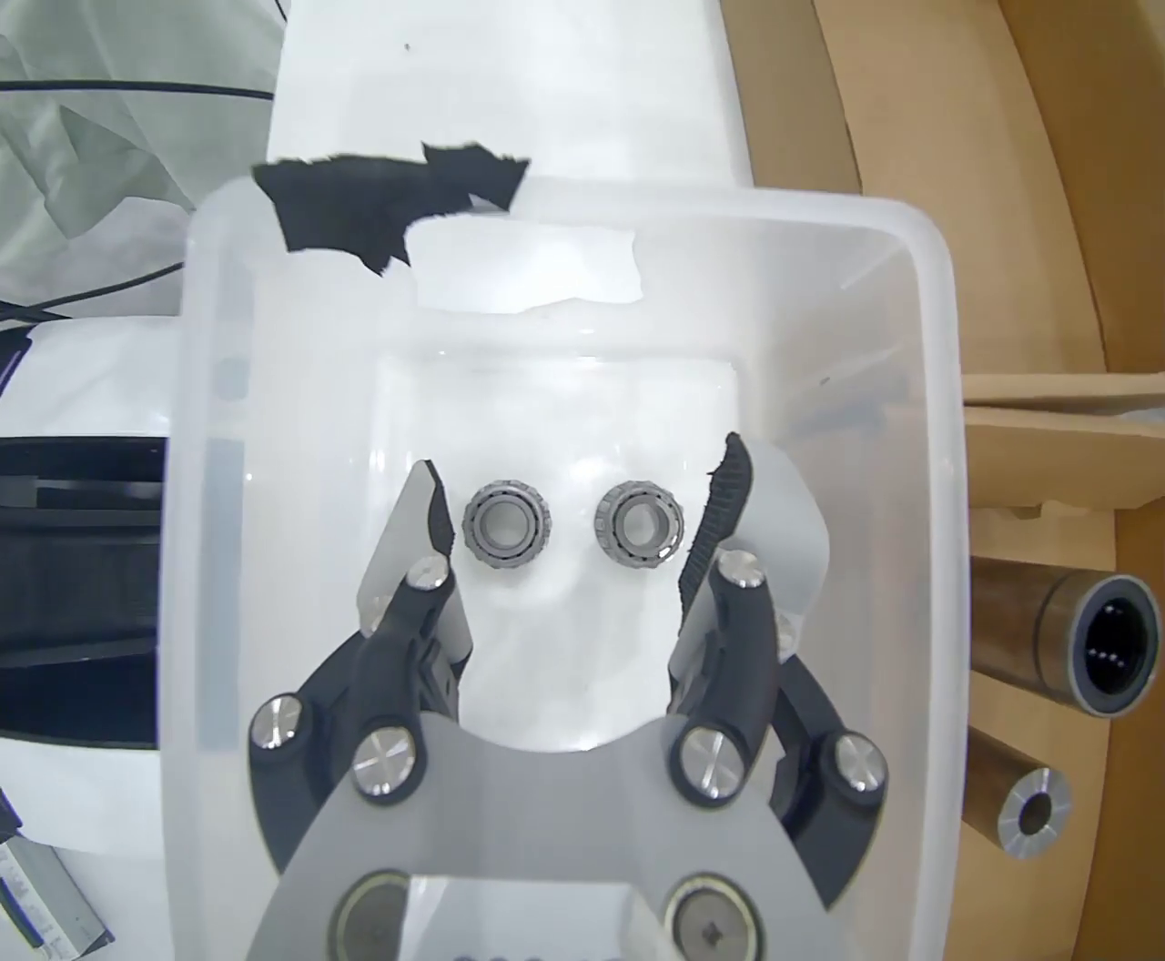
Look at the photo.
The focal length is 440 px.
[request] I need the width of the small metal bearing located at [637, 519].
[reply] Roughly 3.8 cm.
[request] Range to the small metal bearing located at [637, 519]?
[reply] About 19.4 cm.
